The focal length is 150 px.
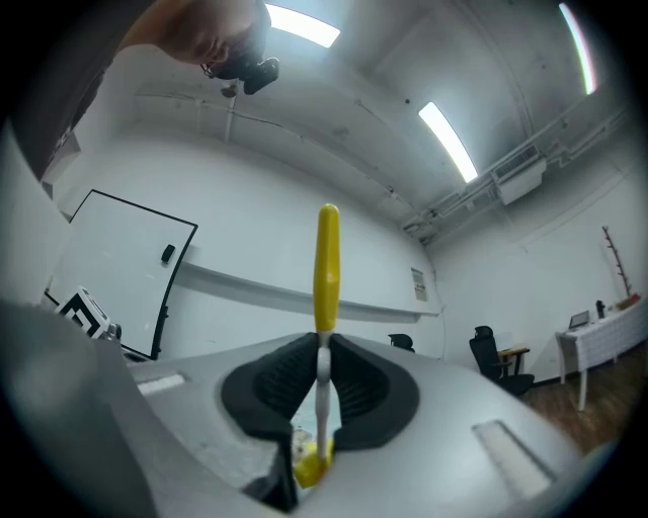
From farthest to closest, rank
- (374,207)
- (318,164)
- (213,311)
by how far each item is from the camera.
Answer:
(374,207) > (318,164) > (213,311)

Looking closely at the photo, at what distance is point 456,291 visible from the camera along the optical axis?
7.822 feet

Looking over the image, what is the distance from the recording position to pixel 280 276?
126.9 cm

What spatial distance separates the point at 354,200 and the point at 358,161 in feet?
2.036

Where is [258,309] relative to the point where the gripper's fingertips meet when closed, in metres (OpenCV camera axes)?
(-0.567, 0.406, 1.094)

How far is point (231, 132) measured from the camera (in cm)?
142.3

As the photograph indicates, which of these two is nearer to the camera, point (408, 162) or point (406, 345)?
point (406, 345)

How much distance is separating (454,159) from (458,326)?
9.004 feet

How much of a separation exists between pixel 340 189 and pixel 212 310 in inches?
88.17

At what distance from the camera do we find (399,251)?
251.7 cm

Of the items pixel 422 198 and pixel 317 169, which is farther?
pixel 422 198

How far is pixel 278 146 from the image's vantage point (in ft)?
5.448

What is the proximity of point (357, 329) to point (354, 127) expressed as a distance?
252.2 centimetres

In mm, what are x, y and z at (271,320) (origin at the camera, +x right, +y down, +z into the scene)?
(-467, 561, 1218)

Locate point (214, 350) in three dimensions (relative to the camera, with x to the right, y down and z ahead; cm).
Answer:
(-84.6, 72.2, 88.9)

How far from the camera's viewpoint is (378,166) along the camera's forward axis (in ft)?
6.821

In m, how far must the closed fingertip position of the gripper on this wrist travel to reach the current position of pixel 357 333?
1.776

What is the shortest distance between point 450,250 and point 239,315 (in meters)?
3.751

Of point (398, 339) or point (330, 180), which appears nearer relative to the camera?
point (398, 339)

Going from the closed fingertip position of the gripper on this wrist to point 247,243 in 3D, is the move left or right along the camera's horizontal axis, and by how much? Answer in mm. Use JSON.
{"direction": "left", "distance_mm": 667}

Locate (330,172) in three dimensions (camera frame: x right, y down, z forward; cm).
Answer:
(6.7, -118.0, 200.6)

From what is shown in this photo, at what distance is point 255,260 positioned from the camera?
1.205m

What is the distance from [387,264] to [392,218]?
1110 mm

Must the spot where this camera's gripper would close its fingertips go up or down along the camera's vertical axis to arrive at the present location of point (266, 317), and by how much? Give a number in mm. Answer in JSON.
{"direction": "down", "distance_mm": 479}

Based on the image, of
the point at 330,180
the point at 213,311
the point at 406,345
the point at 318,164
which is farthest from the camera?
the point at 330,180

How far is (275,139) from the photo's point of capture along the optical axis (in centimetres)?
157.6

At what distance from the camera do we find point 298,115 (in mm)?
1496
